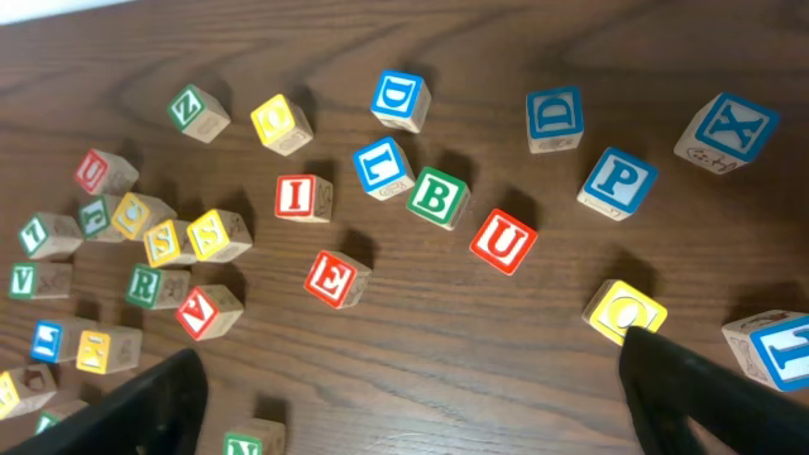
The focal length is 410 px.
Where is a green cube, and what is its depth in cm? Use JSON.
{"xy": [439, 196], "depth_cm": 25.9}
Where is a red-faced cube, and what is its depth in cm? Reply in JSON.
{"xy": [503, 240], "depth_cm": 24.4}
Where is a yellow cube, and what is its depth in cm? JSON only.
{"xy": [620, 309], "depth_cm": 22.3}
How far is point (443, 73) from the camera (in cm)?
30.0
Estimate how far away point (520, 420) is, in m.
0.257
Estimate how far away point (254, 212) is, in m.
0.330
